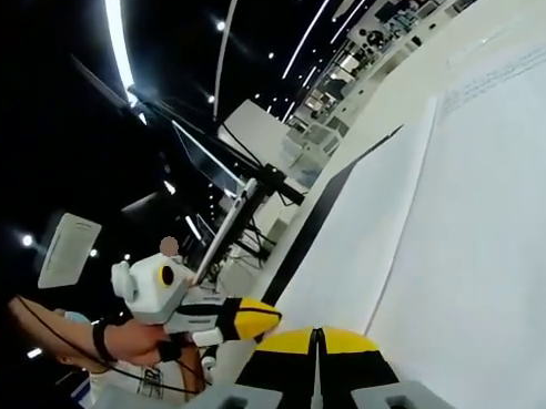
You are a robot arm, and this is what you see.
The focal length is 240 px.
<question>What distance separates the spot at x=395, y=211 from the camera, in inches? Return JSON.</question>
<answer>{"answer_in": 6.1}</answer>
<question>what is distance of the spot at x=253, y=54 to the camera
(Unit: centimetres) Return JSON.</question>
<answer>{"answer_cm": 394.5}</answer>
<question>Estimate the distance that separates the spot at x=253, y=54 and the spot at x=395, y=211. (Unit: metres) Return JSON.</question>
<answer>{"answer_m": 4.841}</answer>
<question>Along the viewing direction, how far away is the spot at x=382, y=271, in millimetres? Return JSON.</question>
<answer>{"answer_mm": 126}</answer>
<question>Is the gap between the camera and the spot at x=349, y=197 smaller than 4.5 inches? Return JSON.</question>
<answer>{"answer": false}</answer>
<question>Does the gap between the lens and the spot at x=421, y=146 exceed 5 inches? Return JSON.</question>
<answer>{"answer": true}</answer>
